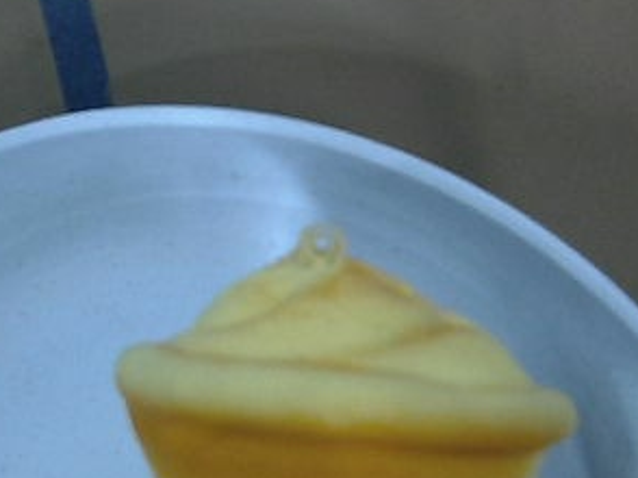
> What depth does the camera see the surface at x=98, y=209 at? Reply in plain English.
The distance between the lens and the surface at x=98, y=209 is 18.7 cm.
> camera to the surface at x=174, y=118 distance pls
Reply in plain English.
The surface at x=174, y=118 sits 17.0 cm from the camera.
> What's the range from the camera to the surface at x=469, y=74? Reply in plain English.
From where the picture was taken, the surface at x=469, y=74 is about 17.6 cm away.
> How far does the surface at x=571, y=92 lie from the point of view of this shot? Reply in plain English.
In camera coordinates, the surface at x=571, y=92 has a depth of 17.4 cm.
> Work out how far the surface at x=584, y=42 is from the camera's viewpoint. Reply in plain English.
The surface at x=584, y=42 is at a depth of 17.2 cm.
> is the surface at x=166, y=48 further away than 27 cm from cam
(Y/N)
N
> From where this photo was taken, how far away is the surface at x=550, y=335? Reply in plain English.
From the look of it, the surface at x=550, y=335 is 18.1 cm from the camera.
